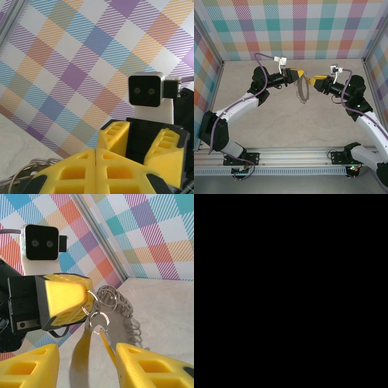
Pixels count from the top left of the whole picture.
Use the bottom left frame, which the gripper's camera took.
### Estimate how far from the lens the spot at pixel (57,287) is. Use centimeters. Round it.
Approximately 14 cm

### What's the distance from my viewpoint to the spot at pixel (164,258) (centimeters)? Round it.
Approximately 69 cm

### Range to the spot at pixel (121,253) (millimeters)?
Approximately 875 mm

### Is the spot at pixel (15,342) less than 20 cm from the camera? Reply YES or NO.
NO

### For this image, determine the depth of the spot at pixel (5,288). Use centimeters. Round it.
Approximately 22 cm

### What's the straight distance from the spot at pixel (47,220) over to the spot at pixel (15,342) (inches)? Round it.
Approximately 25 in

